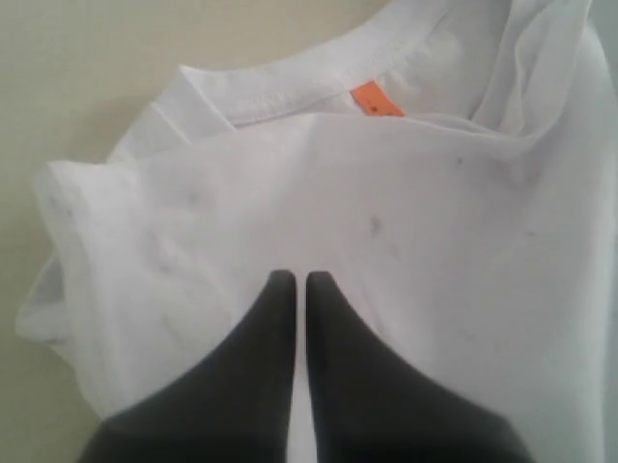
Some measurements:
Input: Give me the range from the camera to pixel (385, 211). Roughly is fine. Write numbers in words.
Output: twenty-one centimetres
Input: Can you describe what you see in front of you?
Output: A piece of white fabric, which looks like a garment, lies loosely folded on a plain, dull-coloured surface. A small orange patch shows near its upper edge. Two dark gripper fingers reach in from the bottom of the view.
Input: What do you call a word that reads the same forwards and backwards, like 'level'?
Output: A word that reads the same in both directions is called a palindrome.
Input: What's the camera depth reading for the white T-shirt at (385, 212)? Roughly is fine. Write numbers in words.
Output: twenty-one centimetres
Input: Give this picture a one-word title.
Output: Laundry
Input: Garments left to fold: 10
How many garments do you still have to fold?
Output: I still have 10 garments left to fold.
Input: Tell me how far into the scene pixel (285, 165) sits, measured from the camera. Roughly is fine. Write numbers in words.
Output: twenty-one centimetres
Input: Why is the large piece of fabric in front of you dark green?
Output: It isn't; it's white.
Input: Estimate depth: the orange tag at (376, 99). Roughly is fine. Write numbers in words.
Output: twenty-three centimetres
